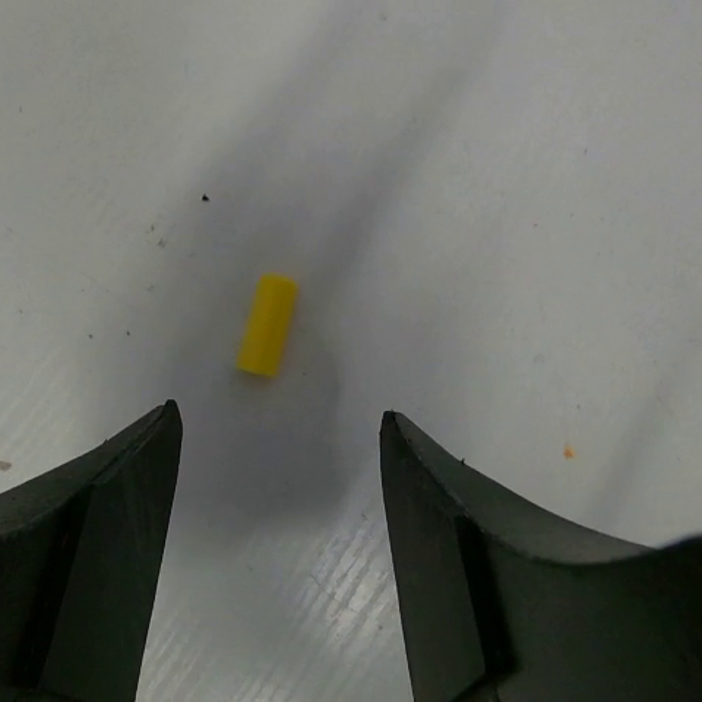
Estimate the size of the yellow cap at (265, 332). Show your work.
True size ~ 3.1 cm
Edges: (255, 373), (280, 276)
Size in the image = sqrt((280 - 255)**2 + (373 - 276)**2) = 100 px
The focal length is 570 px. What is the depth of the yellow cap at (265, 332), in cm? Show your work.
Distance = focal length * true size / size in the image = 570 * 3.1 / 100 = 17.7 cm
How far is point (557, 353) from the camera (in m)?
0.196
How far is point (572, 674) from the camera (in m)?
0.052
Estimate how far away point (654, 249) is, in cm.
20.2
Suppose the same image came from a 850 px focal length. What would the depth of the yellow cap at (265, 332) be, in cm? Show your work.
Distance = focal length * true size / size in the image = 850 * 3.1 / 100 = 26.4 cm
